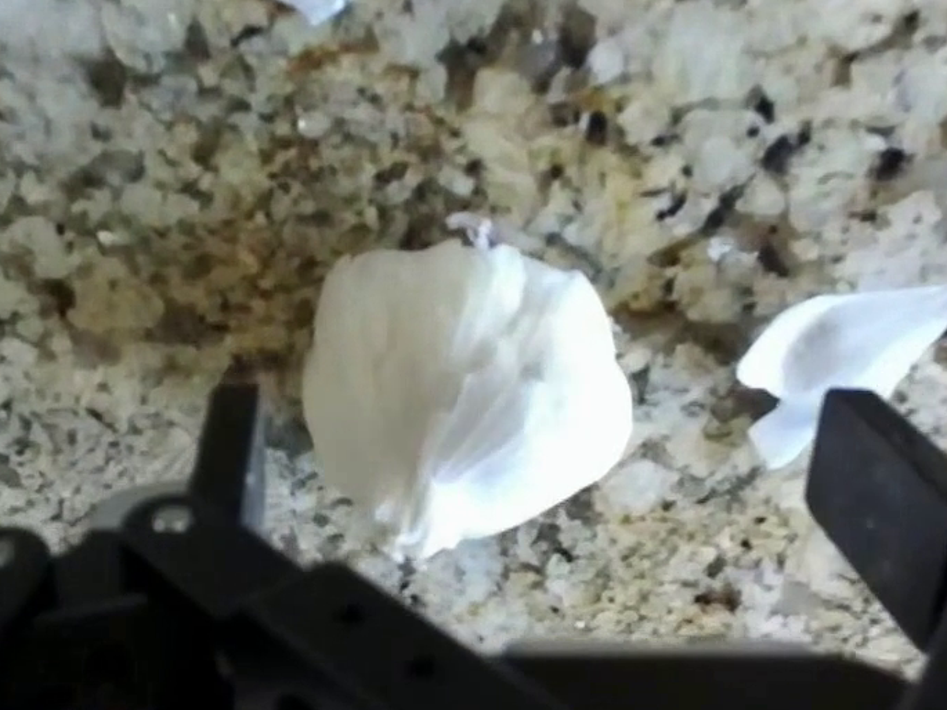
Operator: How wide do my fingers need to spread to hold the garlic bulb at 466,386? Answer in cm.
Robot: 5.6 cm.
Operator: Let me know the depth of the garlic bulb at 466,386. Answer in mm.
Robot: 166 mm.
